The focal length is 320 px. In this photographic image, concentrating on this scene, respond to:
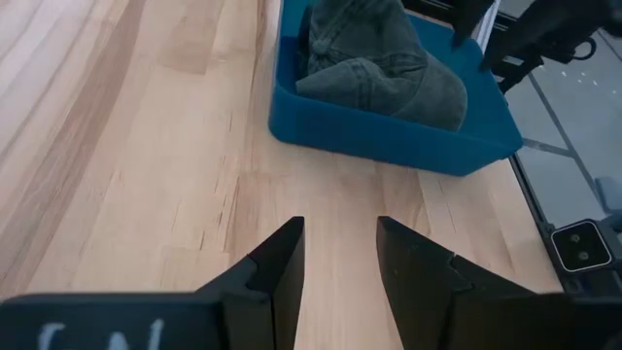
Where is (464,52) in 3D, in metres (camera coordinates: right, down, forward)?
(0.198, -0.165, 0.412)

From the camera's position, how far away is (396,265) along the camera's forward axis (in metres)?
0.086

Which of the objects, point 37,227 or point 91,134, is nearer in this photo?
point 37,227

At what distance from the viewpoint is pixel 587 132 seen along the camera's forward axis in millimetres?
2268

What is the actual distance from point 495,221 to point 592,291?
10.6 centimetres

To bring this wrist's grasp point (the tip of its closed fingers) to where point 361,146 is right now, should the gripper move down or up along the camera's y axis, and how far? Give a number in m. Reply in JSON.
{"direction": "up", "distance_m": 0.050}

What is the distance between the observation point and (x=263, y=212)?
262 millimetres

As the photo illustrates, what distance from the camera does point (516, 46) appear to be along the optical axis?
0.758 ft

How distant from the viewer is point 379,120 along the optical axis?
0.888ft

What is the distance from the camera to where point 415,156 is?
12.51 inches

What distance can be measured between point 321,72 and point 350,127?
0.192ft

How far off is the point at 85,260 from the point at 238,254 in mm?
98

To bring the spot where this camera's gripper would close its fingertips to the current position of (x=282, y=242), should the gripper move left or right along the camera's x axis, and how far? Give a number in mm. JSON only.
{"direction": "left", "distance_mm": 18}

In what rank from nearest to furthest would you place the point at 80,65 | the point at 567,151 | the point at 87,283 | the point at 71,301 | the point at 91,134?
1. the point at 71,301
2. the point at 87,283
3. the point at 91,134
4. the point at 80,65
5. the point at 567,151

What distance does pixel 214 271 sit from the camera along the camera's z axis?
225 millimetres

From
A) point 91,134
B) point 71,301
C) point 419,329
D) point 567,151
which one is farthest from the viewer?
point 567,151

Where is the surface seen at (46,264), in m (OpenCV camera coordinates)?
(-0.165, 0.054, 0.192)

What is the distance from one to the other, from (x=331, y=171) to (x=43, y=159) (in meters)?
0.230

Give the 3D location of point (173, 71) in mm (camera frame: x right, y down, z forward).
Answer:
(-141, -107, 314)

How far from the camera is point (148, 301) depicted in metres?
0.035

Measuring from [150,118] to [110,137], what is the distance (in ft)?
0.120

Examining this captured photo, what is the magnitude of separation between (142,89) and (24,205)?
5.28 inches

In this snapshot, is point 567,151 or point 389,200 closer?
point 389,200

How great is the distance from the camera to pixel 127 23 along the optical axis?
12.91 inches

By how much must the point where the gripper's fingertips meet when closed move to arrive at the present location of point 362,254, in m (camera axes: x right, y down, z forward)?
(0.031, 0.045, 0.156)

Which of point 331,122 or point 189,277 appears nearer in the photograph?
point 189,277

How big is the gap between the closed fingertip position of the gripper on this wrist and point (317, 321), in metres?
0.143
